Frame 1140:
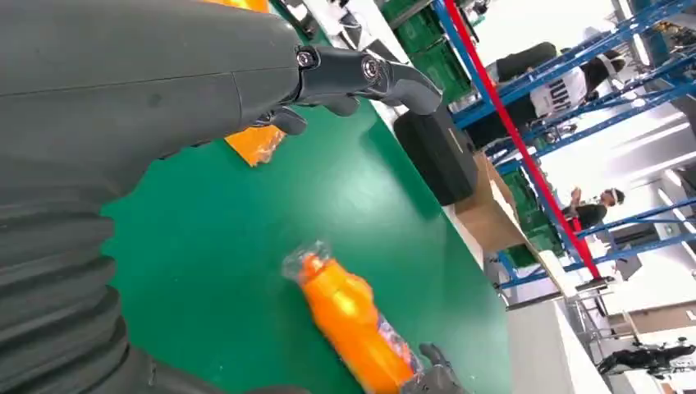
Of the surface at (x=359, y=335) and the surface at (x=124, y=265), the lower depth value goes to the surface at (x=124, y=265).
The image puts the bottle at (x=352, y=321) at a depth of 39.1 cm.
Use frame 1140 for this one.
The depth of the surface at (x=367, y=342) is 39.2 cm.
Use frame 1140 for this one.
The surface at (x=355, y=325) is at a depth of 39.1 cm.
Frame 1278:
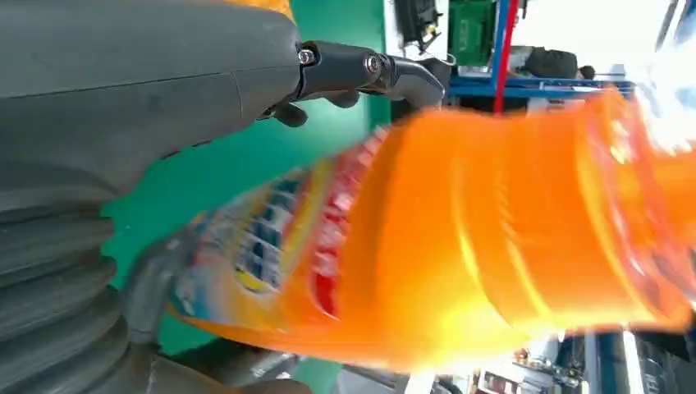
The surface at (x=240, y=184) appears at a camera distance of 46.3 cm.
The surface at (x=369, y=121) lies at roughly 77.5 cm from the camera.
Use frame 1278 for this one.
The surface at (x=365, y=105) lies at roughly 74.8 cm from the camera.
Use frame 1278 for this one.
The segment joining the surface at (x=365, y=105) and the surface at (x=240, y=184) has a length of 37.9 cm.
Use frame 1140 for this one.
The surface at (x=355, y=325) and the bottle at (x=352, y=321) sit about 0.5 cm from each other.
